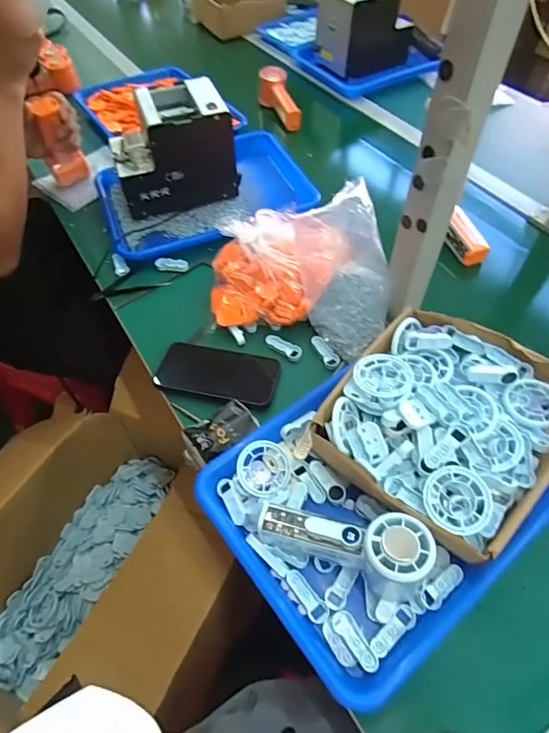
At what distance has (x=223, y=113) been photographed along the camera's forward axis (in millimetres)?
640

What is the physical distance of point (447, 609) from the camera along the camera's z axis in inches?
15.77

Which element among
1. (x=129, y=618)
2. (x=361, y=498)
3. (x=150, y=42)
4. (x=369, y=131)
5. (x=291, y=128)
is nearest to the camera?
(x=361, y=498)

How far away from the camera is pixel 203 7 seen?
3.700 feet

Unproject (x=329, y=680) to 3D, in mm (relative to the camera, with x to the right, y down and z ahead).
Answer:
(46, 262, 379)

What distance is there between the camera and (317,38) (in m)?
0.989

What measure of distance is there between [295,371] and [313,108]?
0.800 meters

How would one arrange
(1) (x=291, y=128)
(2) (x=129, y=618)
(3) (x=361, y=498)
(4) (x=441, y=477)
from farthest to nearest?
1. (1) (x=291, y=128)
2. (2) (x=129, y=618)
3. (3) (x=361, y=498)
4. (4) (x=441, y=477)

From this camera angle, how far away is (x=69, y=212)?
2.497ft

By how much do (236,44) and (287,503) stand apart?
3.973 ft

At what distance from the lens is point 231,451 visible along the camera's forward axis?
489 millimetres

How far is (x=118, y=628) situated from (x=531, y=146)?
1.137 meters

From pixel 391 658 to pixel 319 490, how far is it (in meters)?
0.157

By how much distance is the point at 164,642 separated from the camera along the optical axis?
57.1 cm

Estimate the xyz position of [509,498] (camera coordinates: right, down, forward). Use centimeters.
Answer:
(21.1, 11.9, 40.7)

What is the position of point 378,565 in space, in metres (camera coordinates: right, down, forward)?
(0.085, 0.163, 0.373)

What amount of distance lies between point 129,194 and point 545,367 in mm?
601

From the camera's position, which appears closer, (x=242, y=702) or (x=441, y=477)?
(x=441, y=477)

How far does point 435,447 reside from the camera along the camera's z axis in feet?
1.380

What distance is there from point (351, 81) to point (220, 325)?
703 millimetres

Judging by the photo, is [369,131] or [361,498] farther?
[369,131]

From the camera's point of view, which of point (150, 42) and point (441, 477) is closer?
point (441, 477)

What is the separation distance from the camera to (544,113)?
88.1 cm
